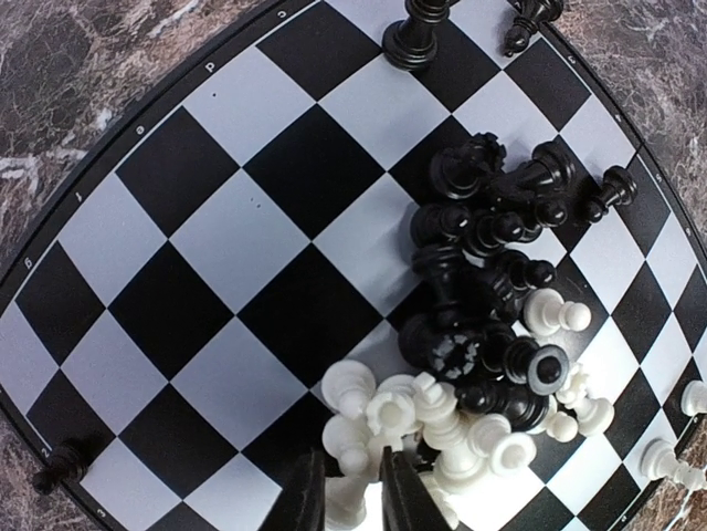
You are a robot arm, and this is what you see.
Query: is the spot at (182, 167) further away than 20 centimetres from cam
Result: No
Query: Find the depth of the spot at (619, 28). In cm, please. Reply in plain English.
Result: It's roughly 14.5 centimetres from the lens.
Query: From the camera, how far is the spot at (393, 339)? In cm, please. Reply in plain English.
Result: The camera is 11.3 centimetres from the spot at (393, 339).
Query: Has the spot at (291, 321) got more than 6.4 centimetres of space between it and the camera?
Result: Yes
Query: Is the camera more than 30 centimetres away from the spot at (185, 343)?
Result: No
